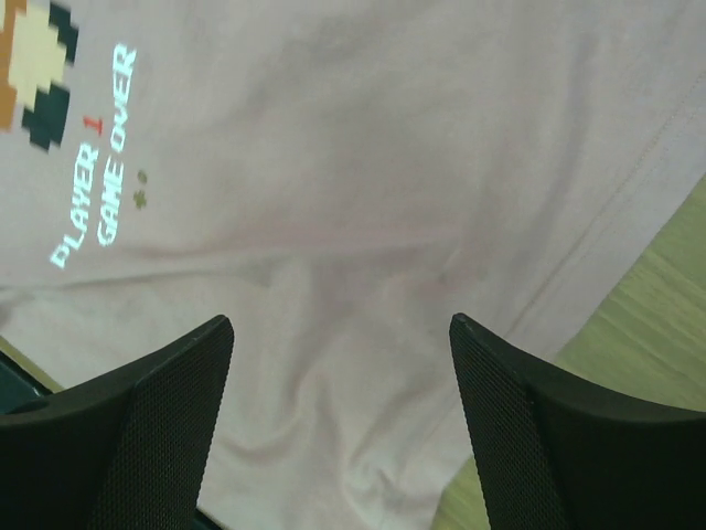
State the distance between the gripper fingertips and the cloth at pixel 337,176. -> Something like 4.0 inches.
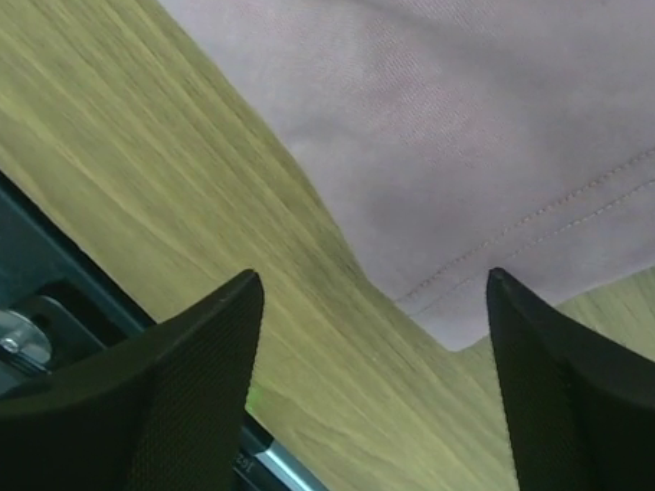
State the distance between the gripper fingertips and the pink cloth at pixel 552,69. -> Something like 2.7 inches.
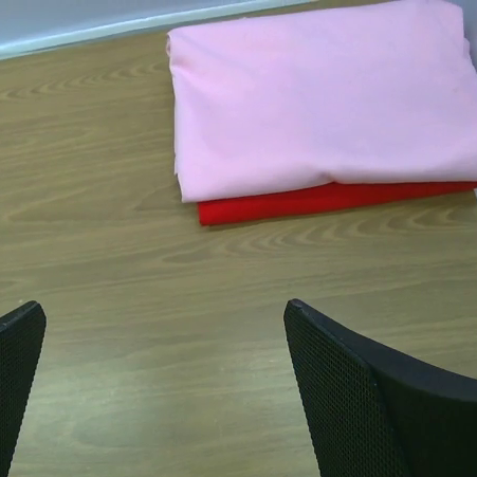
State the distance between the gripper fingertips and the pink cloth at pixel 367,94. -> Something like 12.3 inches.
